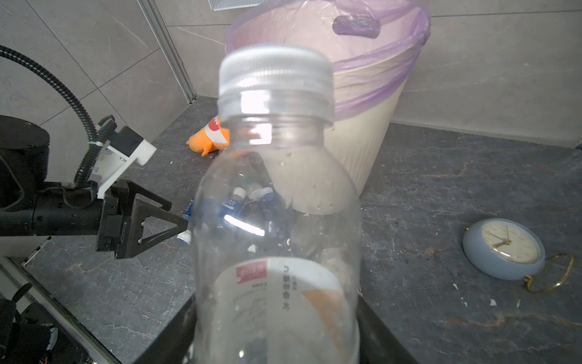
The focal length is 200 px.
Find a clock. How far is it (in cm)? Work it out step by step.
Position in the image: (504, 249)
Edge pixels: (495, 277), (513, 221)
Size in the image = sqrt((513 - 495)**2 + (277 - 221)**2) = 59 px
True size ~ 8.9 cm
Depth = focal length * true size / size in the image = 200 * 8.9 / 59 = 30.2 cm
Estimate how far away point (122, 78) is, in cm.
66.5
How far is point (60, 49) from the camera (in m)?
0.53
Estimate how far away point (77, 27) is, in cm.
54.8
